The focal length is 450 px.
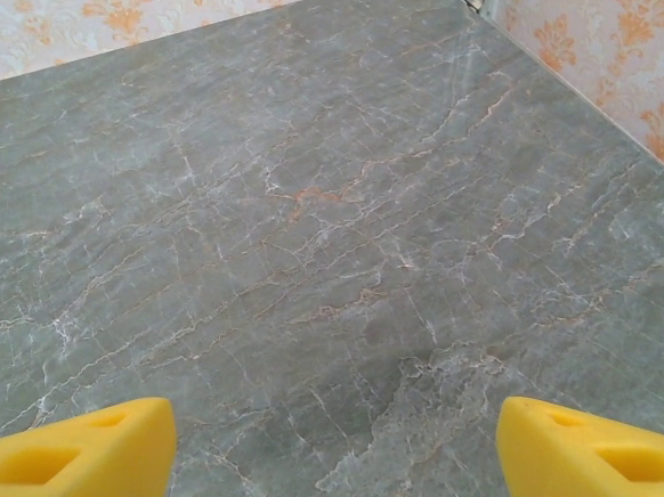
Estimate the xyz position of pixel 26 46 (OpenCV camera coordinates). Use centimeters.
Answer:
(-27.7, -18.4, 40.4)

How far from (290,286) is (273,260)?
0.021 metres

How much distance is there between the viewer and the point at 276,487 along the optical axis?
0.180 meters

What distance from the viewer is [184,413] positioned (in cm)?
20.3

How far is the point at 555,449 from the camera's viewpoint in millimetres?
71

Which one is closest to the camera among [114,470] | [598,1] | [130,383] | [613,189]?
[114,470]

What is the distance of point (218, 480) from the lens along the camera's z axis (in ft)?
0.604

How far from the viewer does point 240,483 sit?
0.182 meters

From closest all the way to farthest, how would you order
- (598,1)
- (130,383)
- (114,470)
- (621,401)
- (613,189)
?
(114,470) < (621,401) < (130,383) < (613,189) < (598,1)

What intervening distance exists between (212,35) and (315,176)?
227 mm

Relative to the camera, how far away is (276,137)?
0.317 meters

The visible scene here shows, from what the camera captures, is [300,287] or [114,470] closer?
[114,470]

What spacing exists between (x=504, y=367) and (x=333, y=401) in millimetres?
79

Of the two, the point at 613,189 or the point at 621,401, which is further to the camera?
the point at 613,189

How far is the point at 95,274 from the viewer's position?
10.18 inches

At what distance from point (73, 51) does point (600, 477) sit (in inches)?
19.82

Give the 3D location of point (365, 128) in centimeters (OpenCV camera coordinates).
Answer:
(2.4, -8.4, 31.2)

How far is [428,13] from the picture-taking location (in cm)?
40.2

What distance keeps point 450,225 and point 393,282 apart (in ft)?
0.165

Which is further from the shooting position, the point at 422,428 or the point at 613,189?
the point at 613,189

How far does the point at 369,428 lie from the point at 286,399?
39 millimetres

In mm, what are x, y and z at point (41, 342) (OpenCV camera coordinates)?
(-153, 50, 234)

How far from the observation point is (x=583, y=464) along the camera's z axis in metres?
0.064
